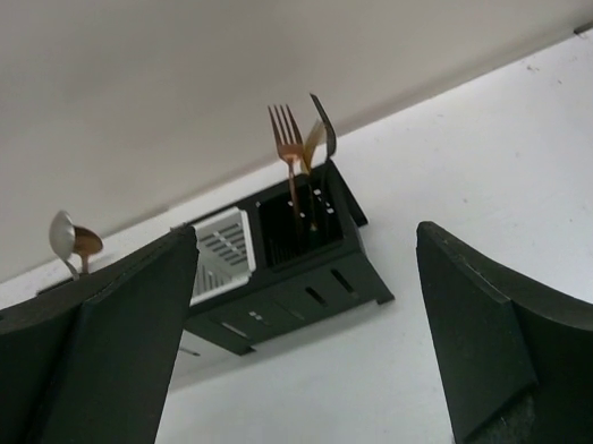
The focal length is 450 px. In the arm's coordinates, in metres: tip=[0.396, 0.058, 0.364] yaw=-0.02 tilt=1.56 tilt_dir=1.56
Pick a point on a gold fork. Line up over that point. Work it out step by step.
Gold fork: pixel (288, 137)
Going straight down, the gripper lands at: (458, 420)
Offset right in the picture ≈ -0.095 m
Offset up in the picture ≈ 0.224 m
Picture right, in the arm's axes = (cos(yaw), sin(yaw)) = (cos(-0.02), sin(-0.02)) = (1.000, -0.020)
Picture up, in the arm's axes = (-sin(yaw), cos(yaw)) = (0.020, 1.000)
Move = offset right · picture right + offset up · picture up = -0.095 · (1.000, -0.020) + 0.224 · (0.020, 1.000) = (-0.091, 0.226) m
Goal = tip + move = (0.396, 0.058) + (-0.091, 0.226) = (0.305, 0.284) m
Length of the move = √((-0.091)² + 0.226²) = 0.244 m
Lined up to begin with (within 0.02 m)? 0.244 ≥ 0.02, so no
